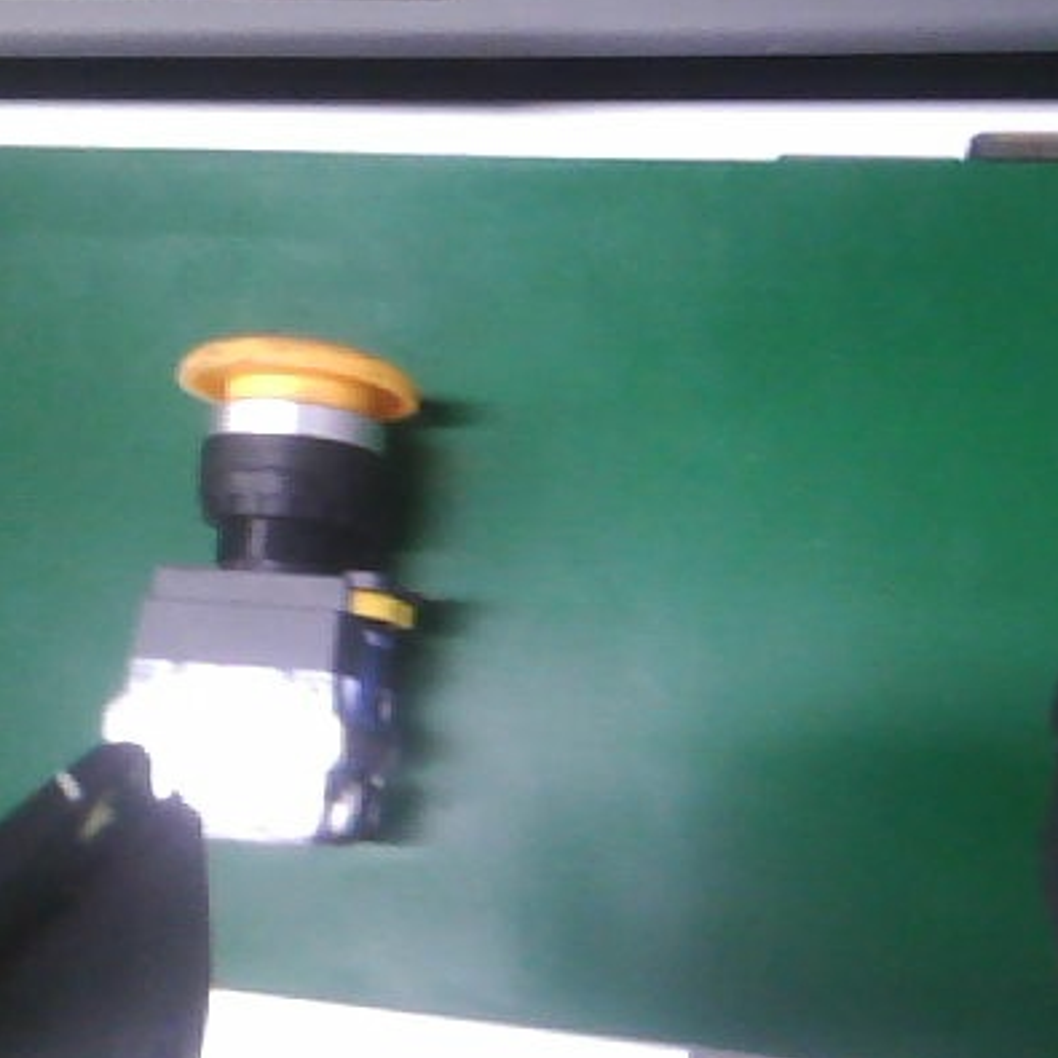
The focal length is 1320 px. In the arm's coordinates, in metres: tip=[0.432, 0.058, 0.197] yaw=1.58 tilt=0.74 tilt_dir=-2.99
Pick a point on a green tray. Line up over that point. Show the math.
Green tray: at (804, 448)
Spot straight below the gripper: (703, 894)
Offset right in the picture: about 0.021 m
Offset up in the picture: about 0.071 m
Picture right, in the arm's axes = (cos(yaw), sin(yaw)) = (cos(1.58), sin(1.58)) = (-0.009, 1.000)
Picture up, in the arm's axes = (-sin(yaw), cos(yaw)) = (-1.000, -0.009)
Move = offset right * picture right + offset up * picture up = 0.021 * (-0.009, 1.000) + 0.071 * (-1.000, -0.009) = (-0.071, 0.020) m
Goal = tip + move = (0.432, 0.058) + (-0.071, 0.020) = (0.361, 0.078) m
Distance to move = sqrt((-0.071)^2 + 0.020^2) = 0.074 m
Lined up to begin with (within 0.02 m)? 0.074 >= 0.02, so no
